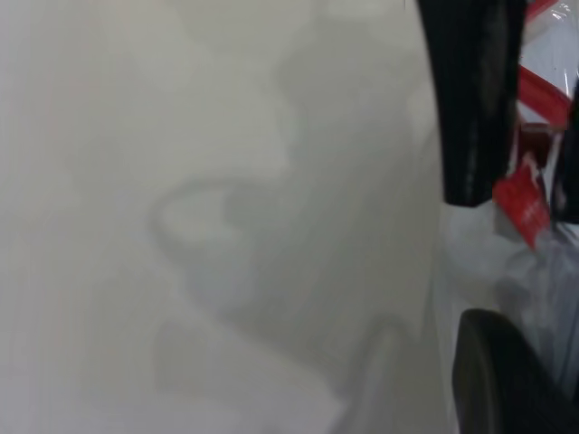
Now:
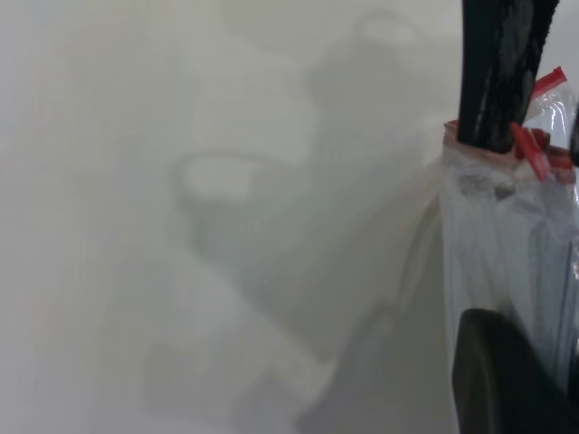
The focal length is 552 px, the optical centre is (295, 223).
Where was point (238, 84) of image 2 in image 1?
[193, 67]
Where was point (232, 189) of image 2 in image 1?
[201, 178]
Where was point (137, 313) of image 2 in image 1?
[123, 321]
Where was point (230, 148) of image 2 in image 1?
[194, 136]
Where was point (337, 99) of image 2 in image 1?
[298, 65]
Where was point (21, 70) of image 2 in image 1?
out of view
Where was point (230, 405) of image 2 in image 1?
[229, 398]
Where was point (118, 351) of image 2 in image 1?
[109, 362]
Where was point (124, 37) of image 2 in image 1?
[70, 38]
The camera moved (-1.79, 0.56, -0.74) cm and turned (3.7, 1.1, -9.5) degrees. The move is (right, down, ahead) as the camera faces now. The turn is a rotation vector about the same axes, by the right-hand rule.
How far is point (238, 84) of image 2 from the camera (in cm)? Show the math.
In image 1: (193, 67)
Lens distortion: small
Without the rotation = (193, 67) rotated by (-3.7, -1.1, 9.5) degrees = (208, 89)
Parallax in x = 208 − 238 = -30 px
Pixels from centre = 208 − 295 = -87 px
Depth = (focal length × move right − pixels from centre × move ahead) ÷ parallax = (552 × (-1.79) − (-87) × (-0.74)) ÷ (-30) = (-988.08 − 64.38) ÷ (-30) = -1052.46 ÷ (-30) = 35.1 cm
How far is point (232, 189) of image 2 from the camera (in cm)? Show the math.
In image 1: (201, 178)
Lens distortion: small
Without the rotation = (201, 178) rotated by (-3.7, -1.1, 9.5) degrees = (196, 198)
Parallax in x = 196 − 232 = -36 px
Pixels from centre = 196 − 295 = -99 px
Depth = (focal length × move right − pixels from centre × move ahead) ÷ parallax = (552 × (-1.79) − (-99) × (-0.74)) ÷ (-36) = (-988.08 − 73.26) ÷ (-36) = -1061.34 ÷ (-36) = 29.5 cm
